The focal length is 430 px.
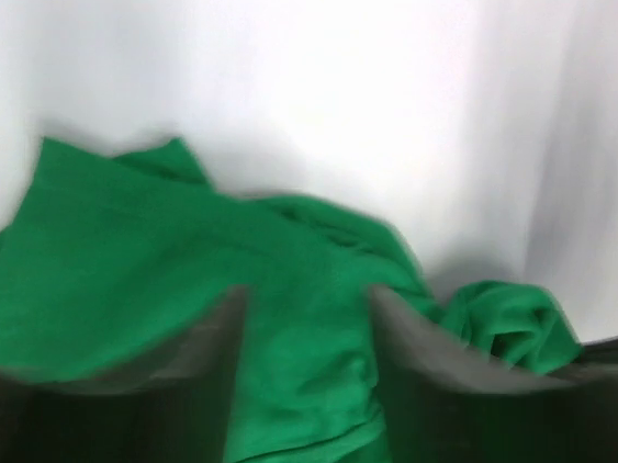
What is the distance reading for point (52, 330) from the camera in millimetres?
182

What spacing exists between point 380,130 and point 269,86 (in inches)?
2.51

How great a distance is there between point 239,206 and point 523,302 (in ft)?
0.529

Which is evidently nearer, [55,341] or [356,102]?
[55,341]

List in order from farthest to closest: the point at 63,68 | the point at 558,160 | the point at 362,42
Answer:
the point at 558,160
the point at 362,42
the point at 63,68

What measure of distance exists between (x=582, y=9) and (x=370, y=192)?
0.586ft

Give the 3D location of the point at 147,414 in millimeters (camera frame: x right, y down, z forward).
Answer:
(-23, 26, 61)

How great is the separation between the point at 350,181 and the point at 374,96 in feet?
0.151

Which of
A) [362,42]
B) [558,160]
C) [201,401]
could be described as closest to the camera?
[201,401]

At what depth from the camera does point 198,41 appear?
0.190 m

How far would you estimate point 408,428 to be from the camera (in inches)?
3.57

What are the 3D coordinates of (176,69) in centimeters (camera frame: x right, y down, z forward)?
(-5.8, -7.1, 18.9)

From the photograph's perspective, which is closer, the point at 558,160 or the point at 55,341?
the point at 55,341

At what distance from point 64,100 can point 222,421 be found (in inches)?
5.71

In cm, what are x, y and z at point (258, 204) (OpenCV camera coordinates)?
(-2.4, -1.3, 20.3)

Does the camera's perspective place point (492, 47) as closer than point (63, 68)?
No

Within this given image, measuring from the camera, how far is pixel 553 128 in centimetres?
27.2

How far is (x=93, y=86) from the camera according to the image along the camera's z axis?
0.586 ft

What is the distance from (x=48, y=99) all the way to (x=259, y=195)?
0.097m

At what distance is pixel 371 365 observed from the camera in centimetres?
19.0

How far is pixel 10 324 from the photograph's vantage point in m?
0.178

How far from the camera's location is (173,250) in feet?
0.622

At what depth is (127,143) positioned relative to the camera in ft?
0.613
